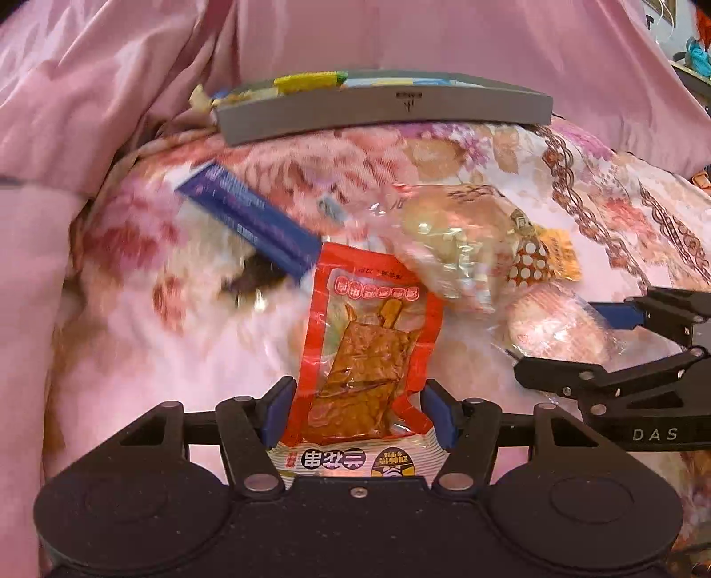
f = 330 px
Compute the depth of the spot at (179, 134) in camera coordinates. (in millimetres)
277 mm
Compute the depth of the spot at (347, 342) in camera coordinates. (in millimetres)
152 mm
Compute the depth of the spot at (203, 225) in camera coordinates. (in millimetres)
237 mm
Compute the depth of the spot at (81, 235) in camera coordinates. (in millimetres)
217 mm
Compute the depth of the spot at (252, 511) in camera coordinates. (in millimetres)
51 mm
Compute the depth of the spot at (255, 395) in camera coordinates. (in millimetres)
172 mm
